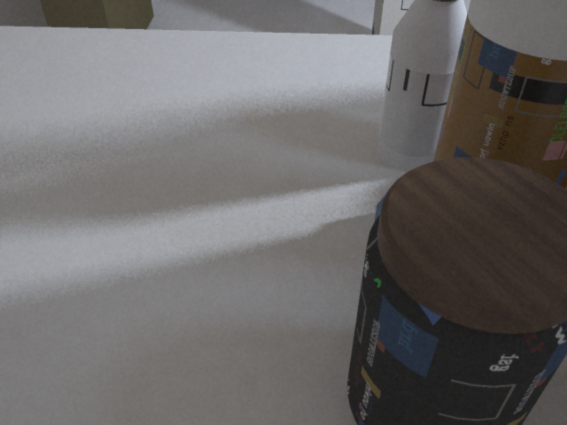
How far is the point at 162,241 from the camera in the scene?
1.198 ft

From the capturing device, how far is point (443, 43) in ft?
1.137

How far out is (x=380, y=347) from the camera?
0.213 meters

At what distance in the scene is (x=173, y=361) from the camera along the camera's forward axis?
300mm

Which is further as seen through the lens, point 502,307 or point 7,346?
point 7,346

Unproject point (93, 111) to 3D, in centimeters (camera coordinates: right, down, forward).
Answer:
(-16.4, -8.8, 47.8)

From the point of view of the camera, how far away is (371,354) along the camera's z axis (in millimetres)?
224

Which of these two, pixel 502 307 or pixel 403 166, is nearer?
pixel 502 307

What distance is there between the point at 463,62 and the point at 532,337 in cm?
14.6

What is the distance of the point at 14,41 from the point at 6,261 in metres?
0.320

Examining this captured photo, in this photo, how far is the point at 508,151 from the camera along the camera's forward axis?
27.0cm

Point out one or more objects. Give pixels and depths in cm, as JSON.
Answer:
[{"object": "jar", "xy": [461, 297], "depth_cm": 17.2}]

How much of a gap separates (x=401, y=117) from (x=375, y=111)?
0.090 meters

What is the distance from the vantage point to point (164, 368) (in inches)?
11.70

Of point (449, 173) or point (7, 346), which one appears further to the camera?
point (7, 346)

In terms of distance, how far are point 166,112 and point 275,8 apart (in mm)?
1807

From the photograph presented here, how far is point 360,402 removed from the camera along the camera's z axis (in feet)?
0.834

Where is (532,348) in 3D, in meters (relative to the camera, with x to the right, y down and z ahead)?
(0.081, 0.044, 0.179)
